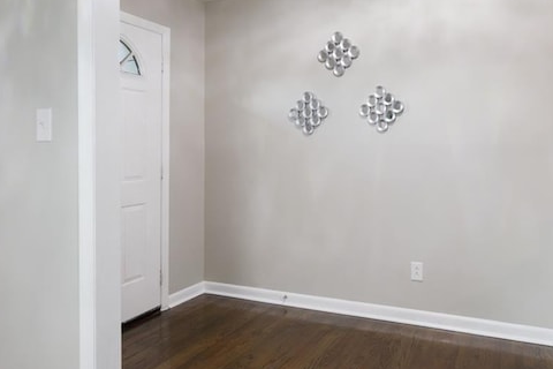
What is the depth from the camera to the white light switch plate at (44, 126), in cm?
166.8
